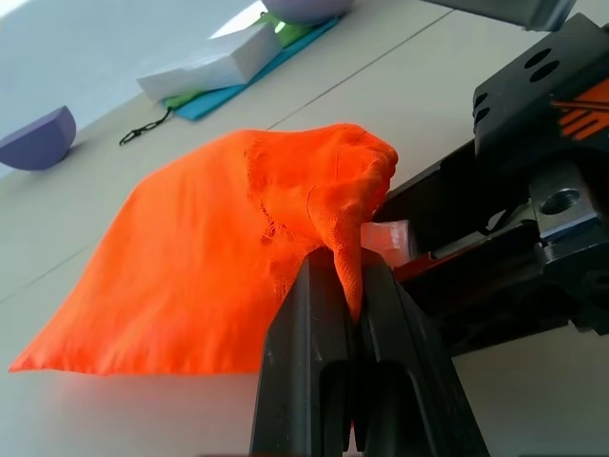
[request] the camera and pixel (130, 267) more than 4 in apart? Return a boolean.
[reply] true
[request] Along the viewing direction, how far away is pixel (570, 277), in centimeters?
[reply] I'd say 7 cm.
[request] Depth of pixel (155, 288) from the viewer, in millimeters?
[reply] The depth is 154 mm.
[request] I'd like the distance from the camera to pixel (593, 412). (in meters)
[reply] Estimated at 0.09 m.
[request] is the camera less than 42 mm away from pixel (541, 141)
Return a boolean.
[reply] false
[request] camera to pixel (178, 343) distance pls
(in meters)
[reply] Pixel (178, 343) sits about 0.13 m away.
